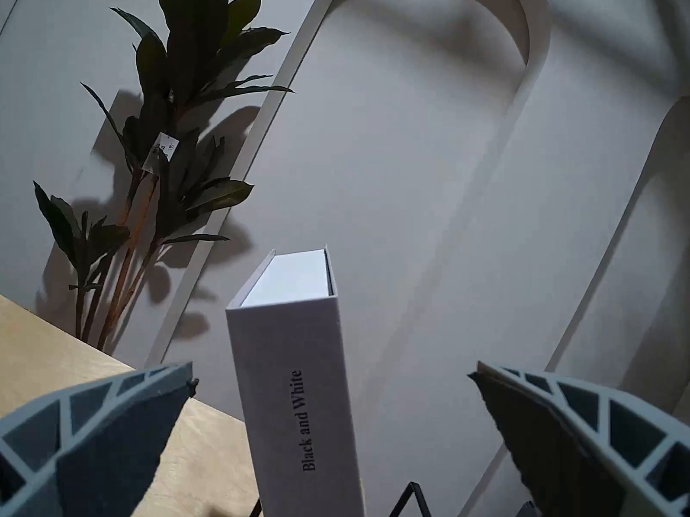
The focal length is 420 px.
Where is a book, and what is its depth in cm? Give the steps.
Location: (284, 315)
Edges: (255, 474), (357, 461)
Size in the image = sqrt((357 - 255)^2 + (474 - 461)^2) = 103 px
Actual size ≈ 3.9 cm
Depth = focal length * actual size / size in the image = 420 * 3.9 / 103 = 15.9 cm
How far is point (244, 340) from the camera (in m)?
0.148
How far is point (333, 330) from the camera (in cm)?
15.0
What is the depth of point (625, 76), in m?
1.380
